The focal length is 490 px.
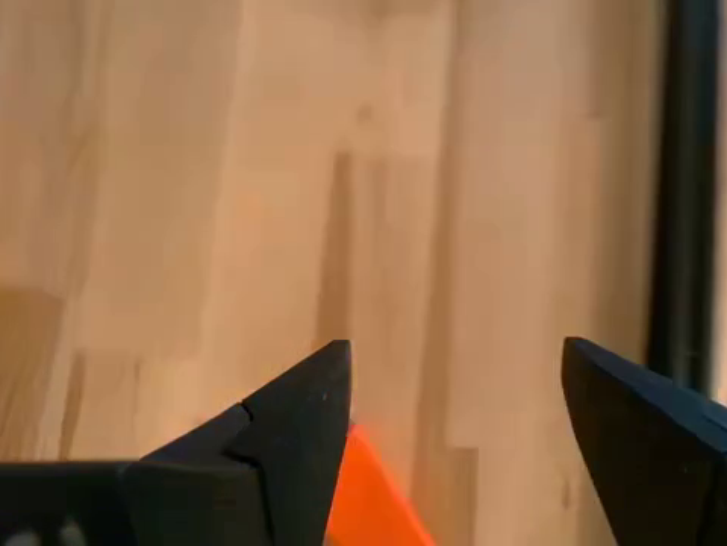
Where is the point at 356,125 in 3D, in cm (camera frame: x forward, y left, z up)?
(20.8, 0.2, 6.2)

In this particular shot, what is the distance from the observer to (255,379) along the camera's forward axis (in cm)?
20.1

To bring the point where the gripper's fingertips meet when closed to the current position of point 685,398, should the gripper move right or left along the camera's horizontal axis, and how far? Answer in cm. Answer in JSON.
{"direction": "right", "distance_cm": 2.7}

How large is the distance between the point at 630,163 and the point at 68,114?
236 millimetres

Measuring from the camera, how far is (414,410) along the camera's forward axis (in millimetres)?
200

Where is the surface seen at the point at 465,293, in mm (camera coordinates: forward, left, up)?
(203, -43, -9)

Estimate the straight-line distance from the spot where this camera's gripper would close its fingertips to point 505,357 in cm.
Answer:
10.3

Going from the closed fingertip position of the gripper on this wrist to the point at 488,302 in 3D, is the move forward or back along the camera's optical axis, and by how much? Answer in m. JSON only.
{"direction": "forward", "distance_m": 0.096}

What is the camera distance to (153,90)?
0.683ft

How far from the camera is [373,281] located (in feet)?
0.668

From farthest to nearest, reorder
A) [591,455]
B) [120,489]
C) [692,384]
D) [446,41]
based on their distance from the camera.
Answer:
[446,41], [692,384], [591,455], [120,489]

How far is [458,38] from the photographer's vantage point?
21.1 centimetres

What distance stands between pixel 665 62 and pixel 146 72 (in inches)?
8.85

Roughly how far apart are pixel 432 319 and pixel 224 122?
0.117 meters

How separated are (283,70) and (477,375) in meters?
0.151

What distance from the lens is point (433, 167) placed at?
0.207 meters

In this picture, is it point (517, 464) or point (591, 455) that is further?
point (517, 464)

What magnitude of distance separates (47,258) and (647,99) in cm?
26.1

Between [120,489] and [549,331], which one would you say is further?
[549,331]

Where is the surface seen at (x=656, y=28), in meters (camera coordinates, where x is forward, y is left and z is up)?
(0.212, -0.135, 0.113)

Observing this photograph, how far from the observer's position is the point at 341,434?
0.314ft

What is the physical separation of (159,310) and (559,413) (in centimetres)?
16.9

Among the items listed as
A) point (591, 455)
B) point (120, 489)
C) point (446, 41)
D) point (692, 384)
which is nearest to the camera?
point (120, 489)

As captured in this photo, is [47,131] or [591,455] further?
[47,131]

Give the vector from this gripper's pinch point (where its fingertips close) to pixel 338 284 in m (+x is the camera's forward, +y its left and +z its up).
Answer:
(0.096, 0.032, 0.014)

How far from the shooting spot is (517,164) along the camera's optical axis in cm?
20.7

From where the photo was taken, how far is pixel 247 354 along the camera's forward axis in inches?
7.93
